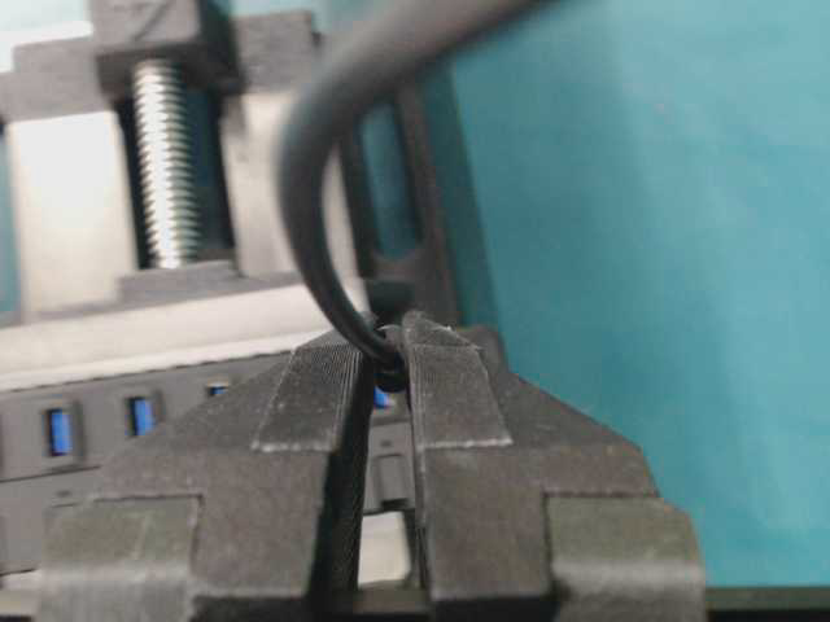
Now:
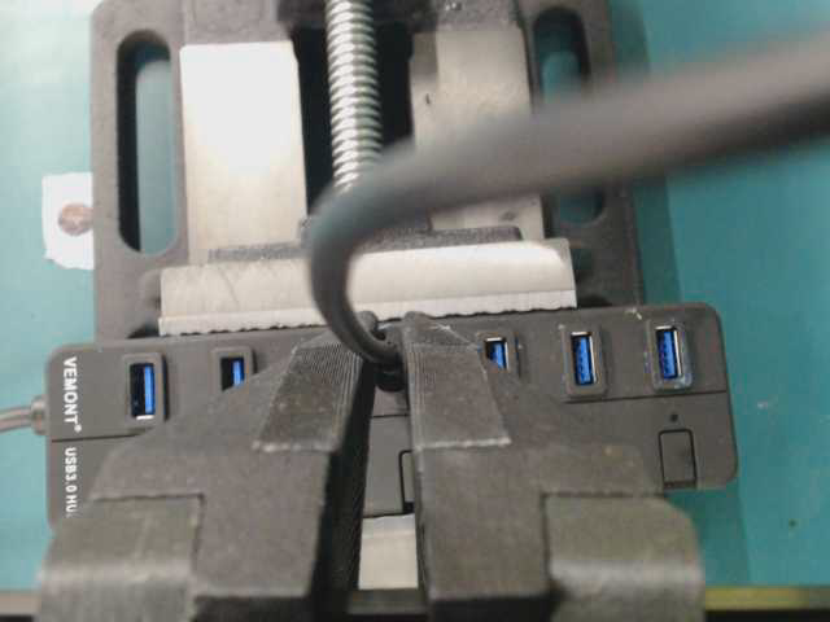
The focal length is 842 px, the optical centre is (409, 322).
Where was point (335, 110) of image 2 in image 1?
[145, 172]
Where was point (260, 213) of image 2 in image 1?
[90, 272]
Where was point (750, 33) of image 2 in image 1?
[547, 72]
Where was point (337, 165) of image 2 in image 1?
[150, 222]
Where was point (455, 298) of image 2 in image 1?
[258, 339]
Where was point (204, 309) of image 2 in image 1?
[31, 365]
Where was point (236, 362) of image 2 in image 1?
[59, 412]
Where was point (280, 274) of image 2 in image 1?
[98, 328]
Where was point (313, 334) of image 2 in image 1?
[130, 382]
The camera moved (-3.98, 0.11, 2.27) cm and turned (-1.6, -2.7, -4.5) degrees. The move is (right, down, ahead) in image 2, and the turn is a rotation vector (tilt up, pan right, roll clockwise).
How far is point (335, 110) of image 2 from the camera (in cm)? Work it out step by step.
Match in image 1: (145, 172)
Lens distortion: small
With the camera's turn undone = (145, 172) rotated by (1.6, 2.7, 4.5) degrees = (200, 131)
Parallax in x = 200 - 335 = -135 px
Pixels from centre = 200 - 409 = -209 px
Depth = (focal length * move right - pixels from centre * move ahead) / parallax = (842 * (-3.98) - (-209) * 2.27) / (-135) = (-3351.16 - (-474.43)) / (-135) = -2876.73 / (-135) = 21.3 cm
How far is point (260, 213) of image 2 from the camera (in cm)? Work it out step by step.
Match in image 1: (90, 272)
Lens distortion: small
With the camera's turn undone = (90, 272) rotated by (1.6, 2.7, 4.5) degrees = (140, 226)
Parallax in x = 140 - 260 = -120 px
Pixels from centre = 140 - 409 = -269 px
Depth = (focal length * move right - pixels from centre * move ahead) / parallax = (842 * (-3.98) - (-269) * 2.27) / (-120) = (-3351.16 - (-610.63)) / (-120) = -2740.53 / (-120) = 22.8 cm
